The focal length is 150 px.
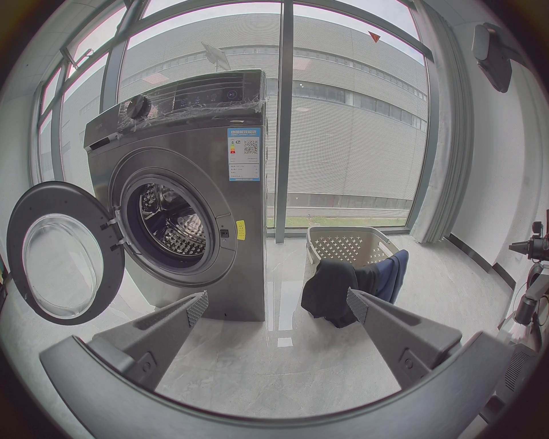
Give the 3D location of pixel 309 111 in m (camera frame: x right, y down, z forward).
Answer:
(0.243, -0.746, 0.878)

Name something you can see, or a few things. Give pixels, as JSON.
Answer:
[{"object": "drum", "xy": [172, 223]}]

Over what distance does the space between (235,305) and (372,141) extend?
1.42 metres

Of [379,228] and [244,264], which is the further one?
[379,228]

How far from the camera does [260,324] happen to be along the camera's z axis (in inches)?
22.37

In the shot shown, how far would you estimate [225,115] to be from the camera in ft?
0.81

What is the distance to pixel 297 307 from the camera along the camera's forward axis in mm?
657

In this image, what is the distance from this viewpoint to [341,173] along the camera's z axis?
3.569 ft

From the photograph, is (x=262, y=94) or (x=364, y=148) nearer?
(x=262, y=94)

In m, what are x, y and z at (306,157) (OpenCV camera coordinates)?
(0.235, -0.451, 1.025)

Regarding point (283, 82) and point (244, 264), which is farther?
point (283, 82)

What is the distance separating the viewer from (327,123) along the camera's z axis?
91.8 cm

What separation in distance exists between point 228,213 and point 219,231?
0.204 ft

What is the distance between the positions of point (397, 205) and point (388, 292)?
4.035ft

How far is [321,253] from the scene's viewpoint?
28.34 inches

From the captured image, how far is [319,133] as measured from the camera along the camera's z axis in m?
0.95

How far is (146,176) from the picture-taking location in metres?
0.30

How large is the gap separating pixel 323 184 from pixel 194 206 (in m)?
1.01
